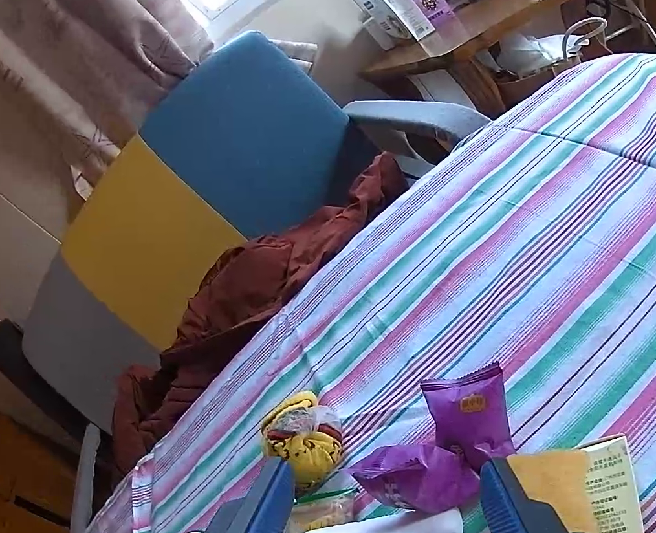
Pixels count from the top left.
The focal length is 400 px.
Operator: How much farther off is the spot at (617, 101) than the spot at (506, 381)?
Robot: 0.099 m
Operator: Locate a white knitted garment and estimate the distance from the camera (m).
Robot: No white knitted garment in view
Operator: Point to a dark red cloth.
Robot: (245, 293)
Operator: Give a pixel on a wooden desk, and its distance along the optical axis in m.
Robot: (478, 22), 0.763 m
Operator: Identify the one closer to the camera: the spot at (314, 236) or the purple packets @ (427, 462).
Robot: The purple packets @ (427, 462)
